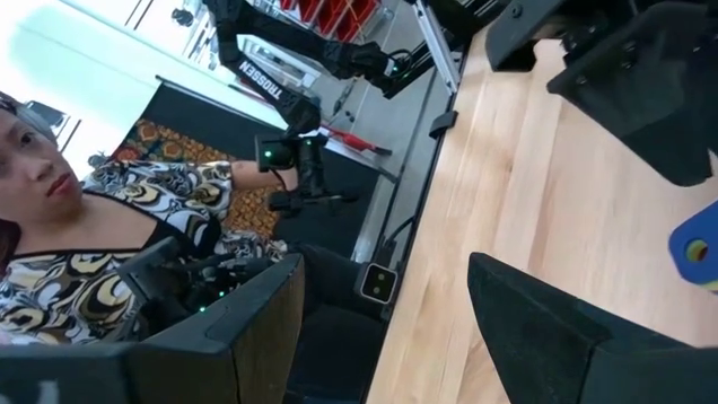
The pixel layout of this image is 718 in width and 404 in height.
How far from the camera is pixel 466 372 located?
12.93 inches

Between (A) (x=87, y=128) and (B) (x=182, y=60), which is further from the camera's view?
(B) (x=182, y=60)

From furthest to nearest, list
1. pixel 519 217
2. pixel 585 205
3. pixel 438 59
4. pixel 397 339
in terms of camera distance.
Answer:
pixel 438 59 > pixel 397 339 > pixel 519 217 > pixel 585 205

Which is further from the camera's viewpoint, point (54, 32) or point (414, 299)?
point (54, 32)

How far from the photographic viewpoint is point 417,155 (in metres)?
2.440

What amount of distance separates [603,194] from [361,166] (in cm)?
243.4

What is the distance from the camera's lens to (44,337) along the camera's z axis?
1.504ft

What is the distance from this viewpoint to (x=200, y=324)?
0.208ft

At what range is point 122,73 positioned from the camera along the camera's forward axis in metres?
2.471

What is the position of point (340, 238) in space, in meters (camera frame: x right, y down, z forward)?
(-0.117, 0.232, 2.323)

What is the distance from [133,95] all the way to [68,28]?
64.6 centimetres

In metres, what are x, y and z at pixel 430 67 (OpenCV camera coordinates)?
(0.133, -0.251, 0.681)

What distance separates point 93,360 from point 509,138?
1.407ft

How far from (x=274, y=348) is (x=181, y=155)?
2459 millimetres

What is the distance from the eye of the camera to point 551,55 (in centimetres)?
39.8

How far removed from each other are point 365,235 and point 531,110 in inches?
81.43

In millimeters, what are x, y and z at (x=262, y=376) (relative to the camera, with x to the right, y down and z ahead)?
(-19, 34, 71)

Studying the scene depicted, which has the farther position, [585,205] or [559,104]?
[559,104]

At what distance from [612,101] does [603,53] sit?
2.7 centimetres

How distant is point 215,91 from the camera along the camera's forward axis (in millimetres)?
2702

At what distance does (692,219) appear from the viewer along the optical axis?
0.171 m

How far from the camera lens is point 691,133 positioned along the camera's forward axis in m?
0.155

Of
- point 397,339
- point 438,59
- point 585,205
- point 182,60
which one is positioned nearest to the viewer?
point 585,205
